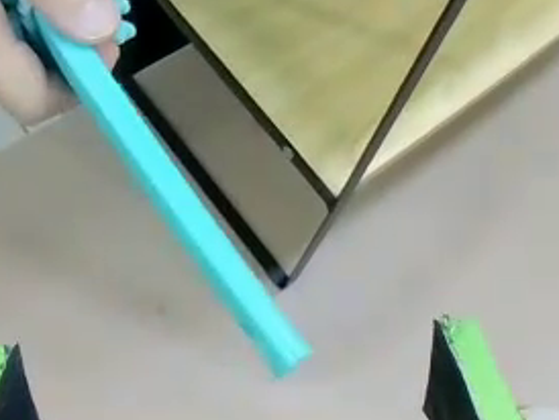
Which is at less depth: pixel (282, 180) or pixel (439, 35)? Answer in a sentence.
Pixel (439, 35) is in front.
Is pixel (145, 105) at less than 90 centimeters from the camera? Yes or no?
Yes.
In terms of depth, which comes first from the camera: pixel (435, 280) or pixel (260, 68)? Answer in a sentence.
That's pixel (260, 68).
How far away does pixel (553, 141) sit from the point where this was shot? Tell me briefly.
Around 61.0 centimeters.
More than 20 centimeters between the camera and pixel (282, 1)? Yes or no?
Yes.
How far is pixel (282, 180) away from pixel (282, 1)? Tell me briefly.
Best guess: 16.9 centimeters.
